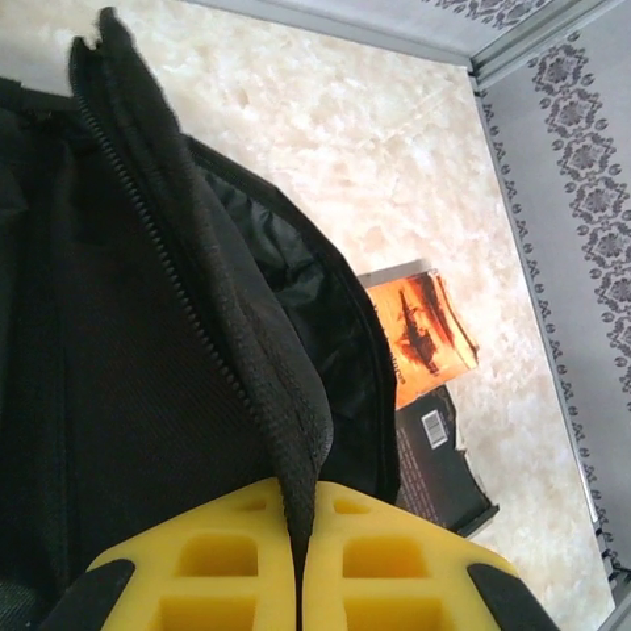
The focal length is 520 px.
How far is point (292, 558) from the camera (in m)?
0.067
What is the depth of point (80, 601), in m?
0.056
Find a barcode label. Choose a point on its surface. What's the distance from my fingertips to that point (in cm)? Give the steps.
Where the fingertips would meet: at (300, 508), depth ≈ 9.4 cm
Barcode label: at (434, 427), depth ≈ 48.2 cm
Ahead = object depth − fingertip depth = 48.2 − 9.4 = 38.8 cm
Right of the fingertips ≈ 12.8 cm
Down from the fingertips ≈ 6.7 cm
Distance = √(ahead² + right² + down²) = √(38.8² + 12.8² + 6.7²) = 41.4 cm
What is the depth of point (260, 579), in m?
0.062
